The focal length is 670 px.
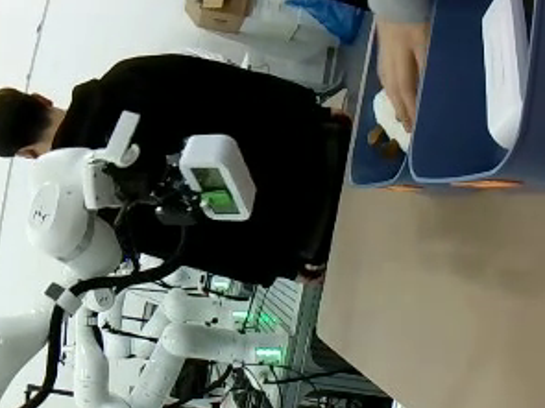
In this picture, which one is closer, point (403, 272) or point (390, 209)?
point (403, 272)

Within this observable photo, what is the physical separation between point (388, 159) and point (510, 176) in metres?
0.363

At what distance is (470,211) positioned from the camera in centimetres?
66.9

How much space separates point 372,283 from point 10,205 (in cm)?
436.5

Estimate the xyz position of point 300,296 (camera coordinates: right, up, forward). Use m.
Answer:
(0.088, -0.290, 2.085)

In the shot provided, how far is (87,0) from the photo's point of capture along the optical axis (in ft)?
16.584

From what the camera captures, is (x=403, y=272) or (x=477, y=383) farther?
(x=403, y=272)

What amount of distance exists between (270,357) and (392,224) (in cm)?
126.6

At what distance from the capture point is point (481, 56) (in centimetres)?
60.3

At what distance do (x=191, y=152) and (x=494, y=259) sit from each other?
435mm

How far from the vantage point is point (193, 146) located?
34.50 inches

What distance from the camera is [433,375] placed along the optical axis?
0.666 meters

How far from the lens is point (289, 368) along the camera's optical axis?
2036 millimetres

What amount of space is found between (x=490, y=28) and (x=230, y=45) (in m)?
5.251

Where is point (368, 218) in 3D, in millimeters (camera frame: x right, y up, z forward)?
(147, -22, 1014)

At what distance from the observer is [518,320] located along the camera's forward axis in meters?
0.533

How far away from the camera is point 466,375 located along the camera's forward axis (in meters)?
0.600

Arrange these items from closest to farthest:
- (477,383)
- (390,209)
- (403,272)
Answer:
(477,383)
(403,272)
(390,209)

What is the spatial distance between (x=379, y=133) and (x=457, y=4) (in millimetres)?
222

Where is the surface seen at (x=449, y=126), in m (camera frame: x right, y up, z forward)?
(0.163, 0.073, 0.597)

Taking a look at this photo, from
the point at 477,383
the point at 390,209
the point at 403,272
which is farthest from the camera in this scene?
the point at 390,209

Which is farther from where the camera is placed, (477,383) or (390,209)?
(390,209)

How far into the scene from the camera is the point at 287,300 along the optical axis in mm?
2276
